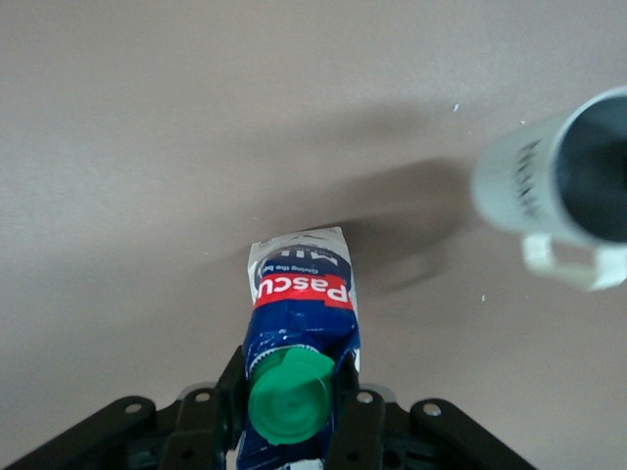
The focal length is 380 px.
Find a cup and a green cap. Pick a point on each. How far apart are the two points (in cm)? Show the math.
Cup: pixel (550, 183), depth: about 20.3 cm
Green cap: pixel (290, 397), depth: about 12.6 cm
Gap across the image: about 15.8 cm
Depth gap = 20.3 - 12.6 = 7.7 cm
Total distance = sqrt(gap across the image^2 + depth gap^2) = sqrt(15.8^2 + 7.7^2) = 17.6 cm
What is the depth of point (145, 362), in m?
0.347
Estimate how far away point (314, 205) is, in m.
0.342
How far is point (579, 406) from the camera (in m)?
0.405
